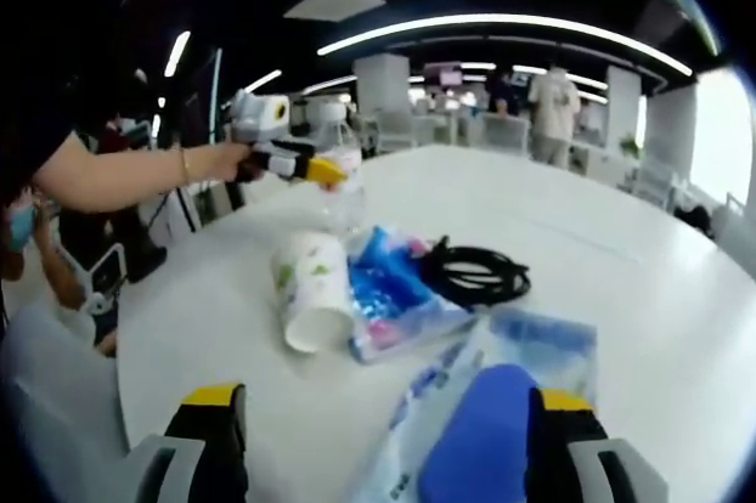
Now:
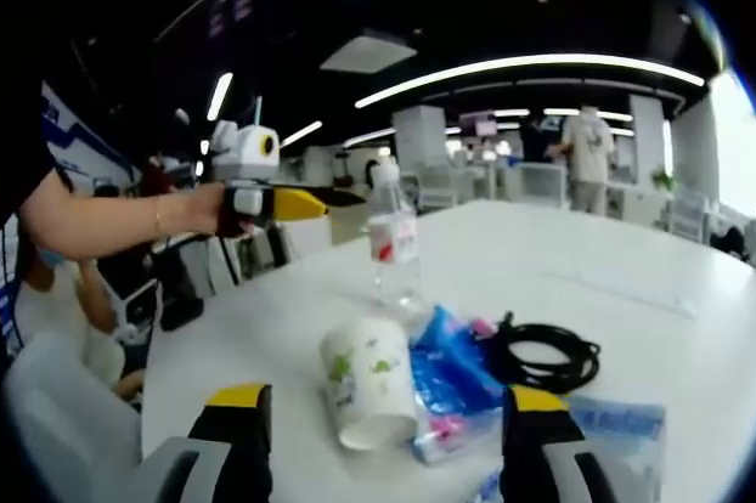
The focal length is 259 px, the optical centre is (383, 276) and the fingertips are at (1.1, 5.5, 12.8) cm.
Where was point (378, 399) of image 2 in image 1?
[316, 295]
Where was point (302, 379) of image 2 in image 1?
[254, 296]
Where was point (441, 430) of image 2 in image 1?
[376, 332]
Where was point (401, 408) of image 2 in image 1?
[337, 303]
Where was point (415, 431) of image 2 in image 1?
[352, 331]
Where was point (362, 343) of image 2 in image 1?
[305, 253]
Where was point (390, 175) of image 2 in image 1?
[337, 114]
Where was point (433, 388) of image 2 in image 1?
[370, 296]
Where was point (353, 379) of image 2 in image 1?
[295, 282]
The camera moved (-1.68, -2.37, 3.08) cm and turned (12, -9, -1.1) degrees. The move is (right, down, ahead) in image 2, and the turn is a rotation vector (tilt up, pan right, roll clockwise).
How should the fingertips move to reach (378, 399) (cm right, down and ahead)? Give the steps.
Match in image 1: (316, 295)
Lens distortion: too large to triangulate
Estimated depth ≈ 13.9 cm
Right of the camera ≈ -0.3 cm
Down from the camera ≈ 7.2 cm
From the fingertips = (right, down, depth) - fingertips = (-0.3, 7.2, 13.9) - (1.1, 5.5, 12.8) = (-1.4, 1.7, 1.1) cm
Is that point where the fingertips would close? maybe
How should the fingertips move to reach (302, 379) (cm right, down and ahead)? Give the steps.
Match in image 1: (254, 296)
Lens distortion: too large to triangulate
Estimated depth ≈ 23.0 cm
Right of the camera ≈ -8.0 cm
Down from the camera ≈ 10.1 cm
From the fingertips = (right, down, depth) - fingertips = (-8.0, 10.1, 23.0) - (1.1, 5.5, 12.8) = (-9.1, 4.6, 10.2) cm
Is that point where the fingertips would close? no
